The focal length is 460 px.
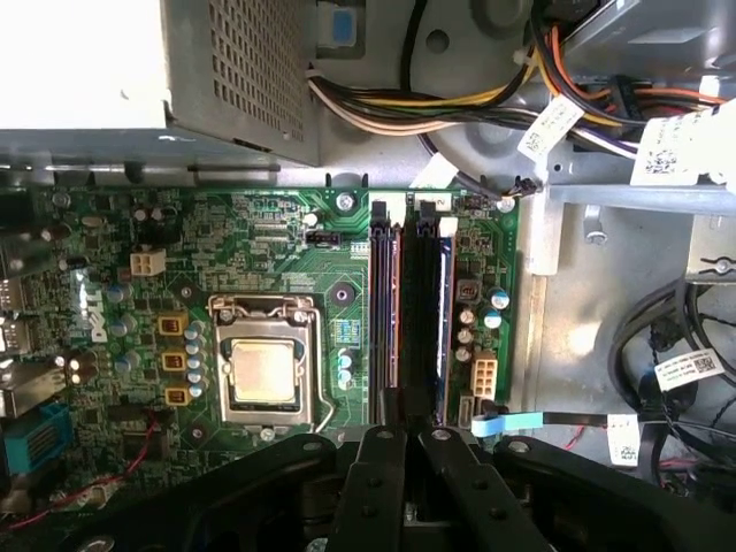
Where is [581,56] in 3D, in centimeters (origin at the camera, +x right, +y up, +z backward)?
(7.5, 7.8, -15.8)

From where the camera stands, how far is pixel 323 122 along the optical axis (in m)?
0.208

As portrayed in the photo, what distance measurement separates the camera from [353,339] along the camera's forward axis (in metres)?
0.221

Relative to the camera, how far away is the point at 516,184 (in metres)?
0.201

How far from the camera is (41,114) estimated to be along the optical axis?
0.214 ft

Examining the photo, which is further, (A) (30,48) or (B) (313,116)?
(B) (313,116)

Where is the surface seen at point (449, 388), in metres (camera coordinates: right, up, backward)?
(0.038, -0.050, -0.214)

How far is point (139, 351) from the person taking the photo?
226 millimetres

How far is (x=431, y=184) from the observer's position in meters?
0.207

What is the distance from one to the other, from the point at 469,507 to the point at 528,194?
0.162m

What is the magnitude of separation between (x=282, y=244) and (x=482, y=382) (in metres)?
0.114

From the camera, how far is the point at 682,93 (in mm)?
194

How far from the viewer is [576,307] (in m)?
0.230

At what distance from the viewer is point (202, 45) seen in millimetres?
75

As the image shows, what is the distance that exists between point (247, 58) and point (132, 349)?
0.175m

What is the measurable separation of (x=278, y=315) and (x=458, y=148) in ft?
0.376

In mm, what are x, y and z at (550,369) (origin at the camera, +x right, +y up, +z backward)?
(95, -47, -238)

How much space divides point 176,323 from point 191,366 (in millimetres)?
22

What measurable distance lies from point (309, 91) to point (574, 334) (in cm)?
17.4

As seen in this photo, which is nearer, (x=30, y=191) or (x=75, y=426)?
(x=30, y=191)

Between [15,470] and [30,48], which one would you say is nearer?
[30,48]

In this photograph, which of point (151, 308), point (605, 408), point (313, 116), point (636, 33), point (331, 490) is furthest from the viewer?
point (605, 408)

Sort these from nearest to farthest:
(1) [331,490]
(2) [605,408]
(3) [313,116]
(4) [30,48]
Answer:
(4) [30,48] < (1) [331,490] < (3) [313,116] < (2) [605,408]
